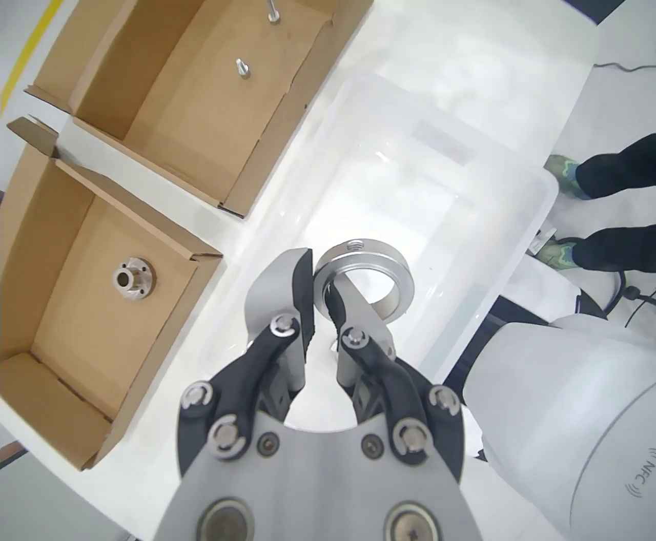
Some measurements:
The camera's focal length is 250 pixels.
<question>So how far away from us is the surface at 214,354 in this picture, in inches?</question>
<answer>10.5 inches</answer>
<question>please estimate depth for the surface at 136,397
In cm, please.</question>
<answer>29.3 centimetres</answer>
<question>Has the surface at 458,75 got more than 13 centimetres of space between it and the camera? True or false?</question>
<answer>True</answer>
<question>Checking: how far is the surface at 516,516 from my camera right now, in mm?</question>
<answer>1010 millimetres</answer>
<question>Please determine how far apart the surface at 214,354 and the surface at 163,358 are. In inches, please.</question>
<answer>4.1 inches</answer>
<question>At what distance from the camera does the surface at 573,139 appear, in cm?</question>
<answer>94.9 centimetres</answer>
